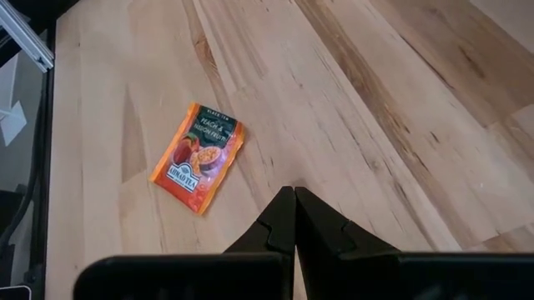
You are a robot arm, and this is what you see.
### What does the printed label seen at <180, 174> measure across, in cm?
1.7 cm.

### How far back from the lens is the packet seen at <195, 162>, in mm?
213 mm.

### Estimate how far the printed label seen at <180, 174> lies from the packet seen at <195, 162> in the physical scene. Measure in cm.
1.7 cm.

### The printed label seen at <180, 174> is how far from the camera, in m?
0.215 m.

